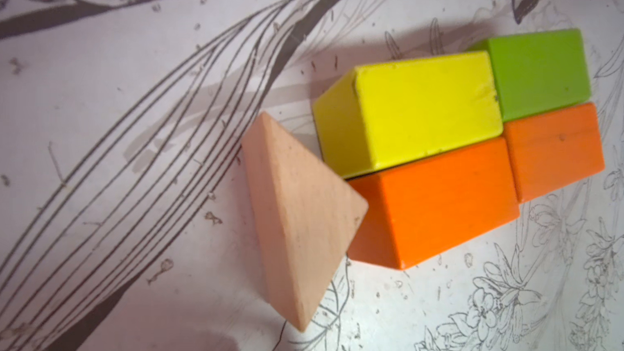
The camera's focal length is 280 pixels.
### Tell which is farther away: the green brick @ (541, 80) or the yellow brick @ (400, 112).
The green brick is the farther one.

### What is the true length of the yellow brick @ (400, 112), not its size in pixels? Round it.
7 cm.

